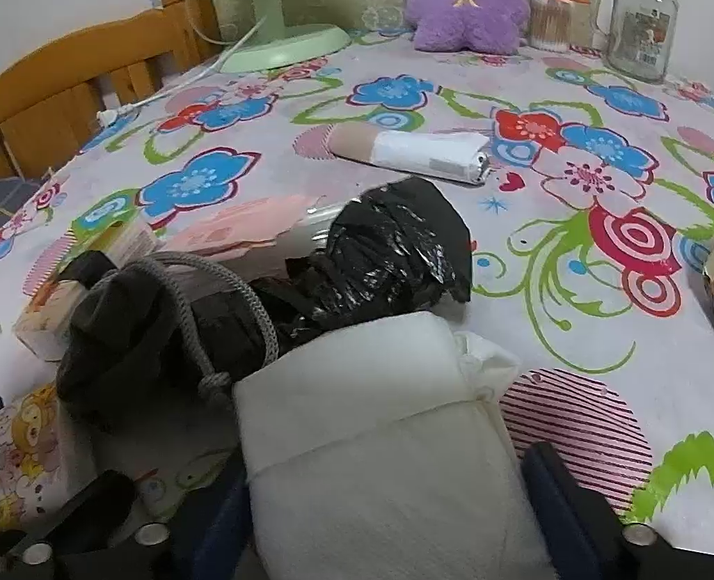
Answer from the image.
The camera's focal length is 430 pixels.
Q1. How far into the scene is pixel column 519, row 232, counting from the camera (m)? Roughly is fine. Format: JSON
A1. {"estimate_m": 0.19}

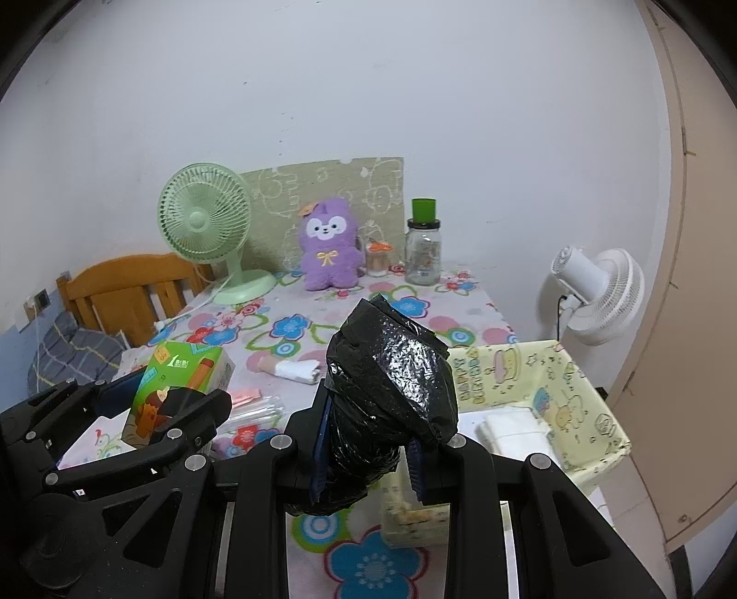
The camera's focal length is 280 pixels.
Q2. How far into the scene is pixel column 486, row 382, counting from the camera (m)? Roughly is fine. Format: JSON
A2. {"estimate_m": 0.27}

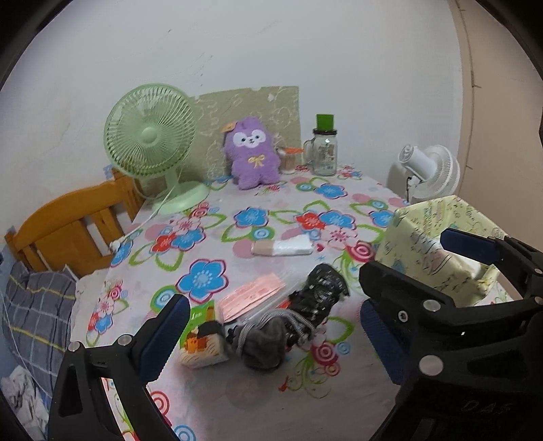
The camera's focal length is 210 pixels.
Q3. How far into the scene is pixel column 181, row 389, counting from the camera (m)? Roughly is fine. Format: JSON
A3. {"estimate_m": 0.17}

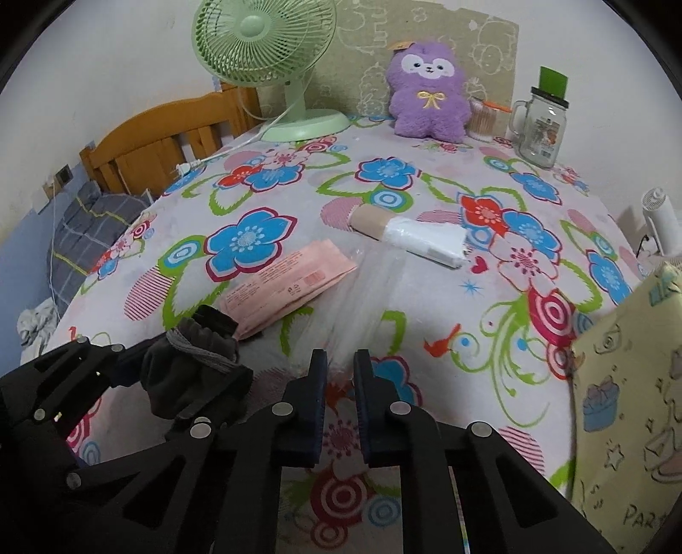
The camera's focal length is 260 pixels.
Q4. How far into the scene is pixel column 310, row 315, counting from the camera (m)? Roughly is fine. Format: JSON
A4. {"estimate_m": 0.17}

